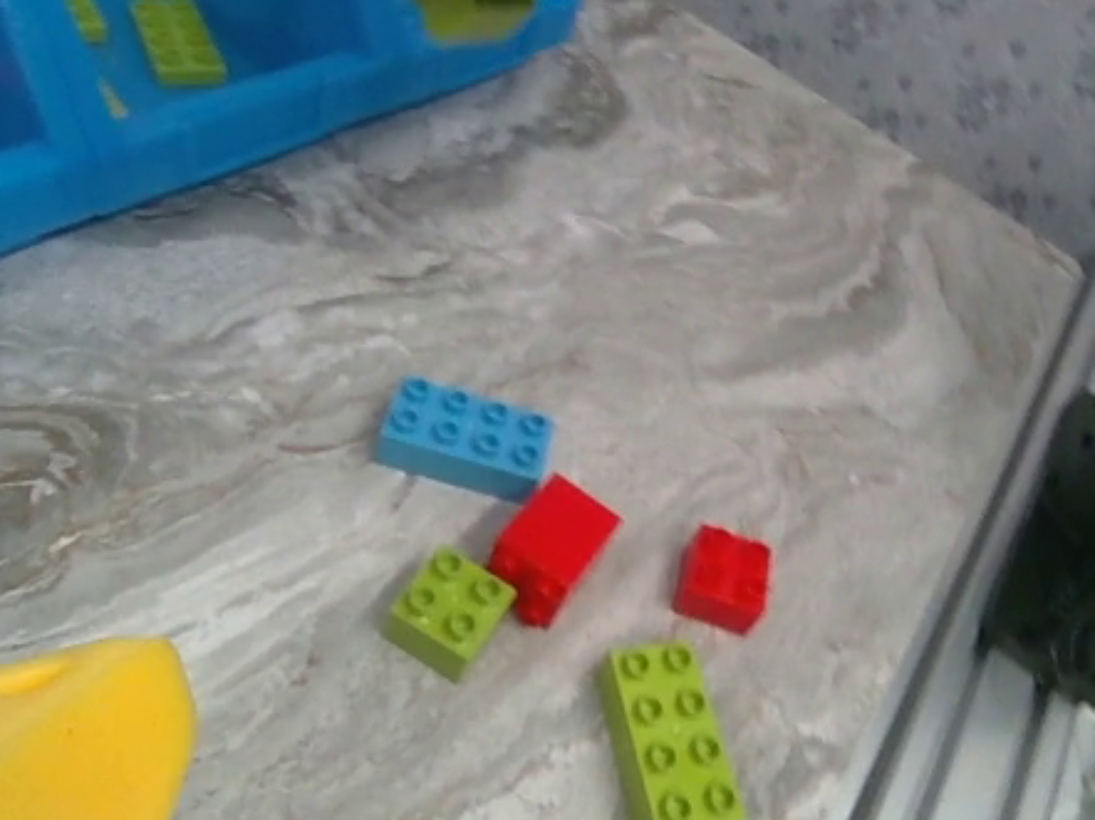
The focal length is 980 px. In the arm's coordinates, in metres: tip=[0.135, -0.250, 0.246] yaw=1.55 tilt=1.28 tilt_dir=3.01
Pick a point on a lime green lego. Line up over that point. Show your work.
Lime green lego: at (680, 786)
Going straight down, the gripper lands: below the image
Offset right in the image ≈ 0.078 m
Offset up in the image ≈ 0.081 m
Image right, in the arm's axes = (cos(yaw), sin(yaw)) = (cos(1.55), sin(1.55)) = (0.021, 1.000)
Image up, in the arm's axes = (-sin(yaw), cos(yaw)) = (-1.000, 0.021)
Move = offset right * image right + offset up * image up = 0.078 * (0.021, 1.000) + 0.081 * (-1.000, 0.021) = (-0.079, 0.080) m
New position = tip + move = (0.135, -0.250) + (-0.079, 0.080) = (0.056, -0.170) m
Distance to move = sqrt((-0.079)^2 + 0.080^2) = 0.112 m
Already lined up (within 0.02 m)? 0.112 >= 0.02, so no
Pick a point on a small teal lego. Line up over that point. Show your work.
Small teal lego: at (449, 437)
Going straight down, the gripper lands: below the image
Offset right in the image ≈ -0.016 m
Offset up in the image ≈ 0.196 m
Image right, in the arm's axes = (cos(yaw), sin(yaw)) = (cos(1.55), sin(1.55)) = (0.021, 1.000)
Image up, in the arm's axes = (-sin(yaw), cos(yaw)) = (-1.000, 0.021)
Move = offset right * image right + offset up * image up = -0.016 * (0.021, 1.000) + 0.196 * (-1.000, 0.021) = (-0.196, -0.012) m
New position = tip + move = (0.135, -0.250) + (-0.196, -0.012) = (-0.061, -0.262) m
Distance to move = sqrt((-0.196)^2 + (-0.012)^2) = 0.196 m
Already lined up (within 0.02 m)? 0.196 >= 0.02, so no
